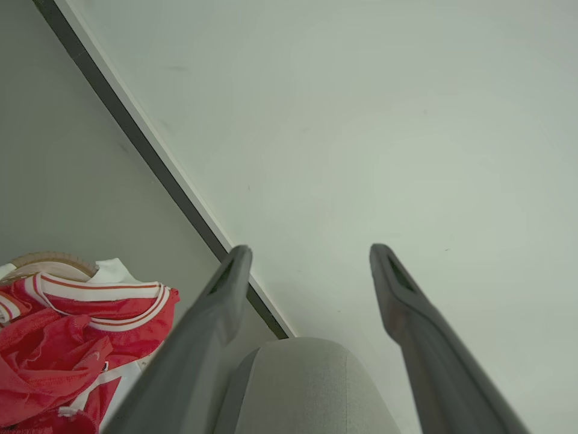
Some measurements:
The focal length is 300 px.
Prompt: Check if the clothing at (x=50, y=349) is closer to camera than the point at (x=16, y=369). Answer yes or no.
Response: No.

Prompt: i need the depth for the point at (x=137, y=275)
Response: 60.9 cm.

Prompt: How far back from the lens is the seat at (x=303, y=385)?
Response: 58.6 cm.

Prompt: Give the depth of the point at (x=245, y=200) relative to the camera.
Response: 74.2 cm.

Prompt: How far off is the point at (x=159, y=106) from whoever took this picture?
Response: 64.5 cm.

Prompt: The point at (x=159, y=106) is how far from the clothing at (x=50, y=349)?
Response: 50.2 cm.

